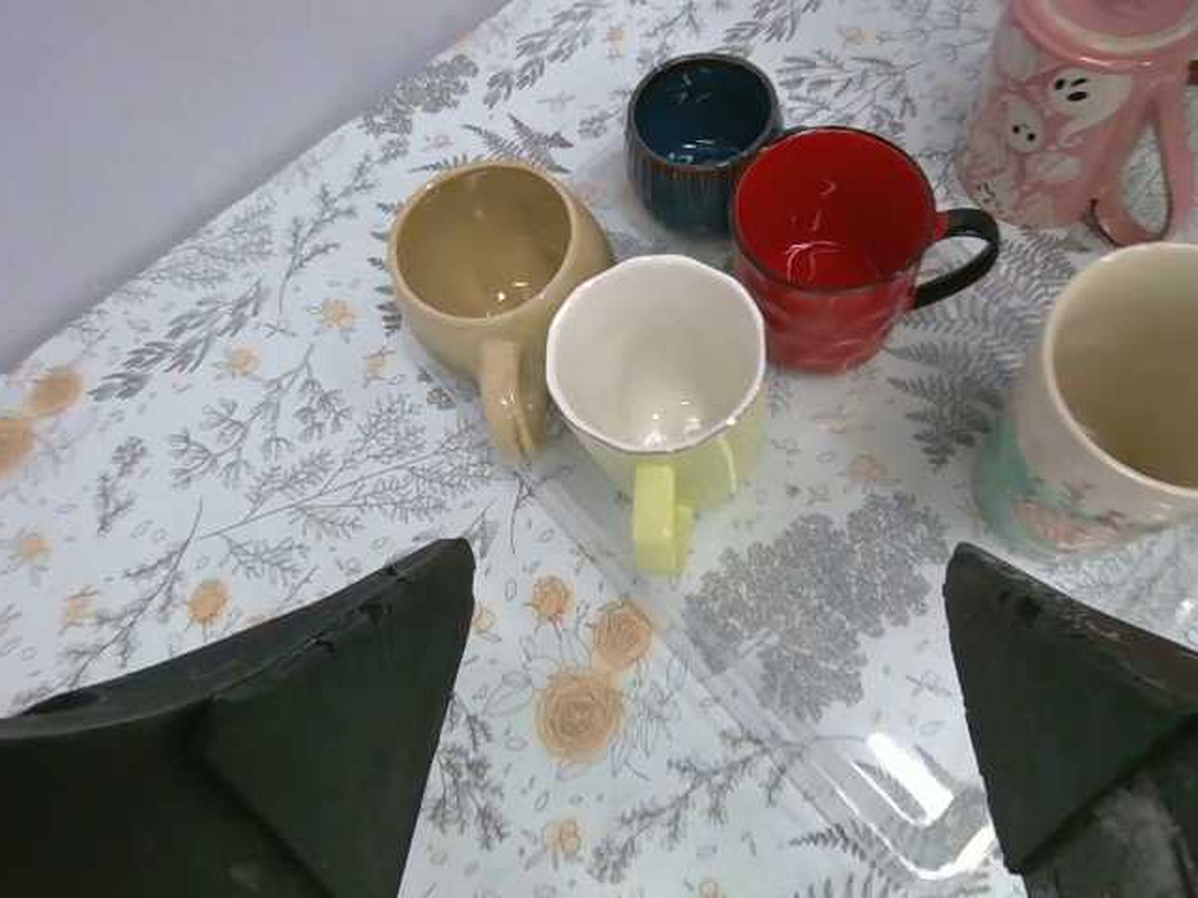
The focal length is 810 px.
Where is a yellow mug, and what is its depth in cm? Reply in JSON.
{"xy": [657, 363], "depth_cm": 33.2}
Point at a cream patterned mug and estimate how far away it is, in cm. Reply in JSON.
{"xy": [1172, 375], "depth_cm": 30.3}
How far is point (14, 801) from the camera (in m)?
0.053
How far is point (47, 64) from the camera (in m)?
0.375
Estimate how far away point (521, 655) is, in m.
0.377
